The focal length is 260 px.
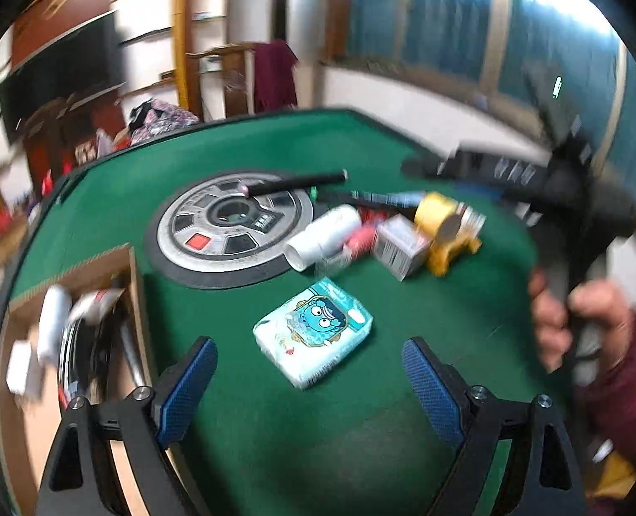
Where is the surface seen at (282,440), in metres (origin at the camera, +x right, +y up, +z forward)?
(-0.021, -0.113, 0.129)

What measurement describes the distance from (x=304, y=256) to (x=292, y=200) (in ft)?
0.399

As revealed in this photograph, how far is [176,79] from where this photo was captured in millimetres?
1403

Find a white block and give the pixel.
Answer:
(19,367)

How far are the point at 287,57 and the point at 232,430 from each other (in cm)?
130.3

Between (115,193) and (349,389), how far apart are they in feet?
1.431

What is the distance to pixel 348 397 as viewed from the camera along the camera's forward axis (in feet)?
0.501

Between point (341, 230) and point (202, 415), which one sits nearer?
point (202, 415)

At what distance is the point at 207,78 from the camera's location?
1.521 m

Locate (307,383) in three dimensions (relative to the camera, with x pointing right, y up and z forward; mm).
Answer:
(-6, -80, 151)

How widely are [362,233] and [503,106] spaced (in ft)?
3.788

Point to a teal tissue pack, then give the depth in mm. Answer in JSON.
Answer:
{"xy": [314, 338], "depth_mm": 164}

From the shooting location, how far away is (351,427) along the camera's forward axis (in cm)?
13.7

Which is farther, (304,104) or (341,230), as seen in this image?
(304,104)

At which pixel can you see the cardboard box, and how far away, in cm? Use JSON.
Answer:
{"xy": [134, 287], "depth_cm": 15.8}

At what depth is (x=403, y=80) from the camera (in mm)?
1124

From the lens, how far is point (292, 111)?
1.949 feet

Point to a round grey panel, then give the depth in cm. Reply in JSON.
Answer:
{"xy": [232, 225], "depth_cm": 26.6}

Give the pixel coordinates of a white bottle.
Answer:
(52, 321)

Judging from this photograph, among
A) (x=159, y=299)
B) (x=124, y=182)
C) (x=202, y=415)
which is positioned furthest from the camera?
(x=124, y=182)

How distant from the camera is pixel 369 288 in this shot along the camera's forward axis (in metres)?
0.219

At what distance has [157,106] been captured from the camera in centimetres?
121.2
